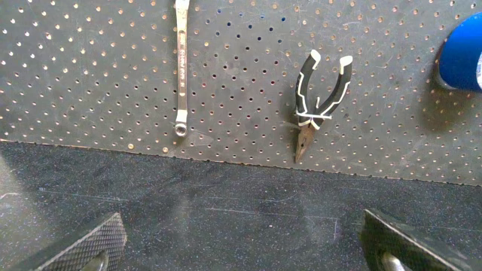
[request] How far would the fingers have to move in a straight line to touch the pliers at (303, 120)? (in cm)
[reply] roughly 24.8 centimeters
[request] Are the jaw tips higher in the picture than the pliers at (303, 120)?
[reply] no
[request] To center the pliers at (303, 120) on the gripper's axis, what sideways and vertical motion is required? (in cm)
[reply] right by 7.4 centimeters, then down by 5.0 centimeters
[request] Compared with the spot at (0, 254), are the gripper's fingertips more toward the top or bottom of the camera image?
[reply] top
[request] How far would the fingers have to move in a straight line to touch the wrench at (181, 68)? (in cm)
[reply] roughly 25.9 centimeters
